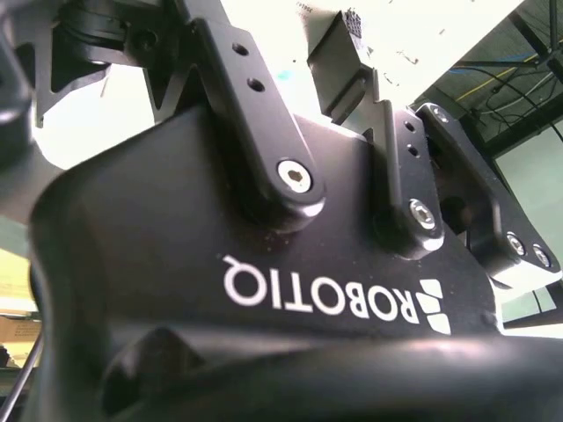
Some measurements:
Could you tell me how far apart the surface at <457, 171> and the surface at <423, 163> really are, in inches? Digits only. 1.2
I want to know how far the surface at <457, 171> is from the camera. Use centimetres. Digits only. 13.3
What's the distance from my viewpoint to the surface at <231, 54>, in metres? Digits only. 0.095
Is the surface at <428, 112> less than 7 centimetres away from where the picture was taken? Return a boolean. False
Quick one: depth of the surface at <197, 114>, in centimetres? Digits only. 8.9
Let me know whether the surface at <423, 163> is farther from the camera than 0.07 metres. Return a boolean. True
